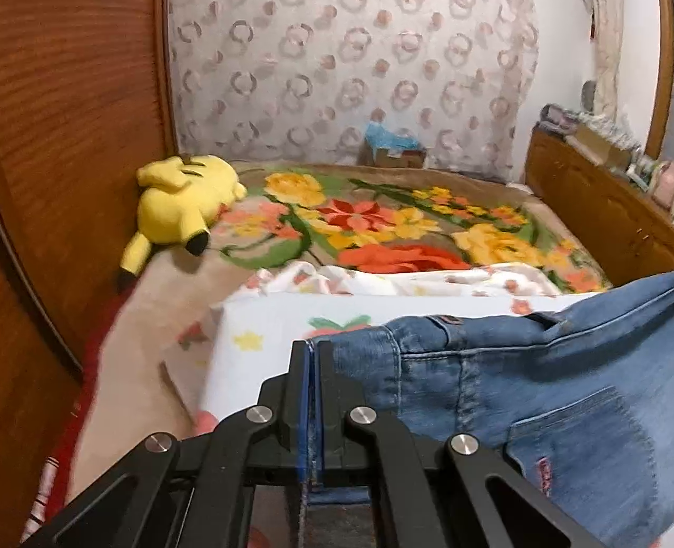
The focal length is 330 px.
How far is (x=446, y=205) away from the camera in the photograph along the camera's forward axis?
1.089m

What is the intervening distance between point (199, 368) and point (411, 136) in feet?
5.935

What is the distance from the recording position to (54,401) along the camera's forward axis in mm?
402

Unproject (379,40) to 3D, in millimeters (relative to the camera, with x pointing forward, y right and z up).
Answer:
(1440, 260, 1273)

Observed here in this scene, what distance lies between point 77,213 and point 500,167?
7.144 feet

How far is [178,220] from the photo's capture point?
66.3cm

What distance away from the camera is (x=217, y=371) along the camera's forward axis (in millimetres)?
235

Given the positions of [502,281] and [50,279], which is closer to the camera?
[50,279]

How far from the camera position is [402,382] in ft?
0.607

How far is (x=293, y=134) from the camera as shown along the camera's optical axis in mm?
1746

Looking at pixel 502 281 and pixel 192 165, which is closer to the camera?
pixel 502 281

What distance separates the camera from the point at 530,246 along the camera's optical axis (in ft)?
3.092

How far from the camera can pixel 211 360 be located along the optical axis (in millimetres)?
246

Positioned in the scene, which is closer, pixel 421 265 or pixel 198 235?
pixel 198 235

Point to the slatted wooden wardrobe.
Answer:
(30, 155)

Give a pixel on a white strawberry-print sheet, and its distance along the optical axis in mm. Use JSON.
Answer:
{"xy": [268, 333], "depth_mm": 272}

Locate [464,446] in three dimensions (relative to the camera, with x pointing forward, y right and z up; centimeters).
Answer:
(6.7, 3.2, -4.2)

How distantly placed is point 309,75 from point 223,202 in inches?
45.85

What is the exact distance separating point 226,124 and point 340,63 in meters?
0.744
